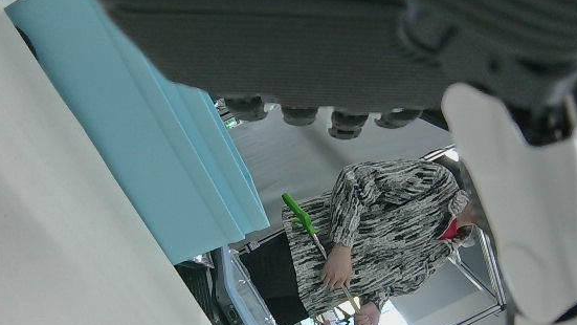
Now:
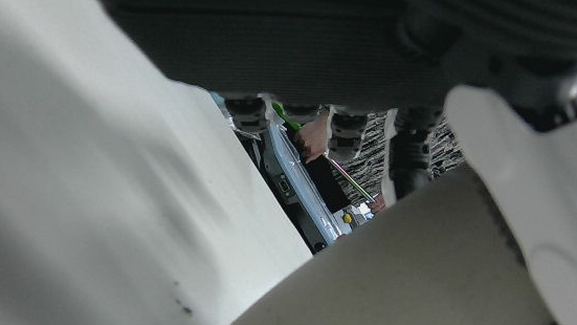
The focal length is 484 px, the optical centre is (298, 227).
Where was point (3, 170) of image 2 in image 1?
out of view
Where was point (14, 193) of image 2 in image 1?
out of view
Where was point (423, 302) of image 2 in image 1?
out of view
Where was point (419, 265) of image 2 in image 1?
out of view
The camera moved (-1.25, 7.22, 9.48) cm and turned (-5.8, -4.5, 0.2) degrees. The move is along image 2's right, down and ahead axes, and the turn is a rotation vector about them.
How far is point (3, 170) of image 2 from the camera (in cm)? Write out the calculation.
Same point in image 1: out of view, so can't triangulate
Estimated depth: about 13.4 cm
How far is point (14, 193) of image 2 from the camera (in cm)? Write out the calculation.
Same point in image 1: out of view, so can't triangulate
Estimated depth: about 13.4 cm
